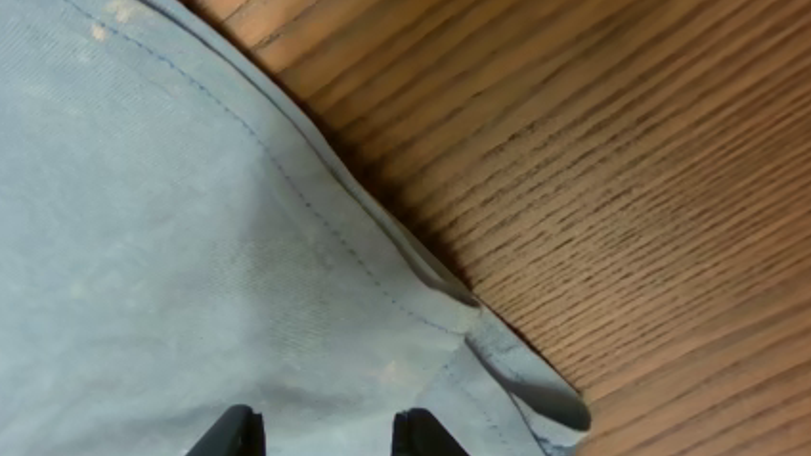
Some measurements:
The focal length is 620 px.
Work out how far the gripper fingertips are from the cloth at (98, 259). Tell me briefly.
Around 10.6 centimetres, I'd say.

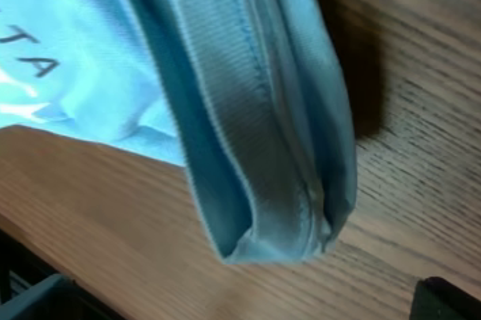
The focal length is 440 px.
Work out how far the gripper fingertips are from the blue fabric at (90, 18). Tell me briefly.
Around 9.1 centimetres, I'd say.

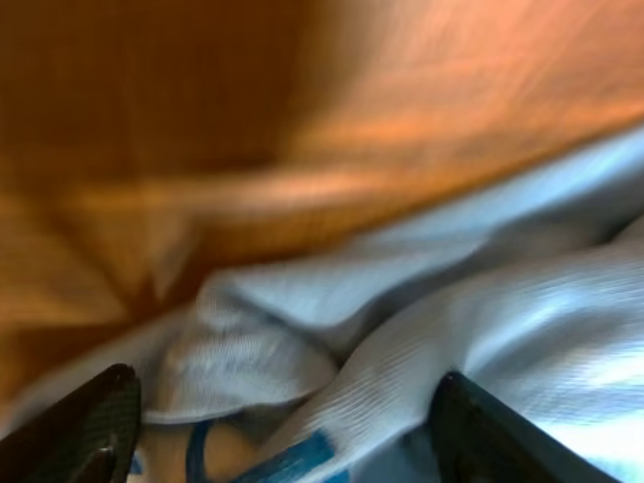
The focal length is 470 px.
Work out how far the gripper fingertips are from the cloth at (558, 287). Tell me briefly.
Around 5.7 centimetres, I'd say.

